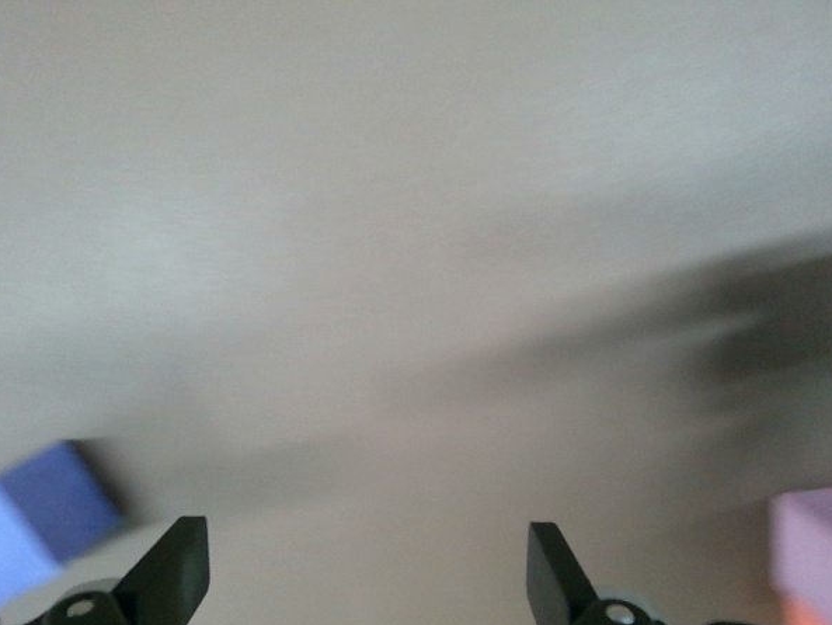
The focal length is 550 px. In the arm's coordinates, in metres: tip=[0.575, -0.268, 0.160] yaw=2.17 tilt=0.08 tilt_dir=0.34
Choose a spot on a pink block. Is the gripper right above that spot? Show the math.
Pink block: pixel (808, 572)
Going straight down, the gripper lands at: (391, 402)
Error right in the picture ≈ 0.249 m
Error up in the picture ≈ -0.105 m
Picture right, in the arm's axes = (cos(yaw), sin(yaw)) = (cos(2.17), sin(2.17)) = (-0.564, 0.826)
Picture up, in the arm's axes = (-sin(yaw), cos(yaw)) = (-0.826, -0.564)
Move = error right × picture right + error up × picture up = 0.249 × (-0.564, 0.826) + (-0.105) × (-0.826, -0.564) = (-0.054, 0.265) m
Target = tip + move = (0.575, -0.268) + (-0.054, 0.265) = (0.521, -0.003) m
Length of the move = √((-0.054)² + 0.265²) = 0.270 m
Lined up (within 0.02 m)? 0.270 ≥ 0.02, so no
